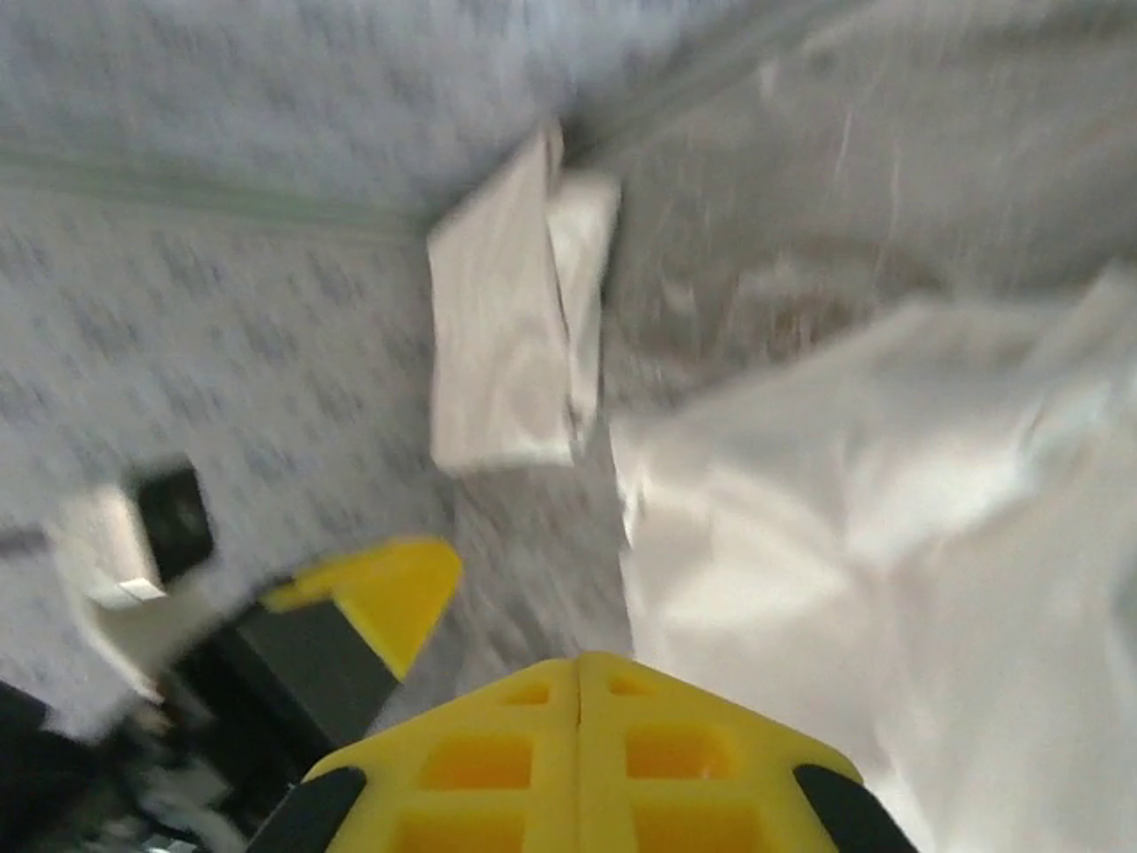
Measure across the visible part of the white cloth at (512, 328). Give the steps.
Physical size ≈ 24.1 cm
Edge pixels: (498, 464), (532, 139)
Size in pixels = √((532 - 498)² + (464 - 139)²) = 327 px
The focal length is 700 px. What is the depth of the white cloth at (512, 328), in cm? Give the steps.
Distance = focal length · physical size / size in pixels = 700 · 24.1 / 327 = 51.6 cm
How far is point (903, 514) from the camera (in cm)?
20.0
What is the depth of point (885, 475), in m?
0.204
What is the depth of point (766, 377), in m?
0.315
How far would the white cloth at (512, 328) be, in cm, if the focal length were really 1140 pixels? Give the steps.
Distance = focal length · physical size / size in pixels = 1140 · 24.1 / 327 = 84.0 cm
